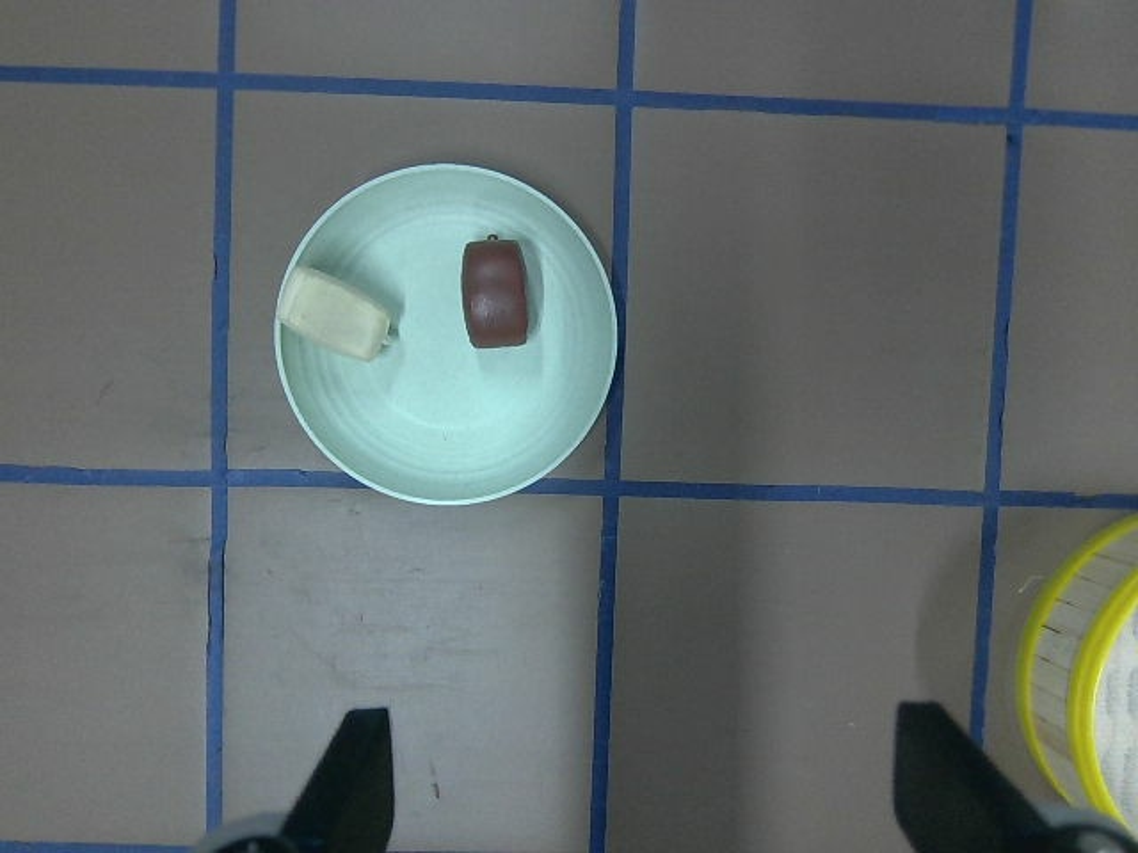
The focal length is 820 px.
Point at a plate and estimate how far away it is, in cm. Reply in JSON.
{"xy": [440, 422], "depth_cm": 51.0}
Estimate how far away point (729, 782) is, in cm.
52.7
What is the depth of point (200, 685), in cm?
51.5
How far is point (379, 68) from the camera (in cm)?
50.3
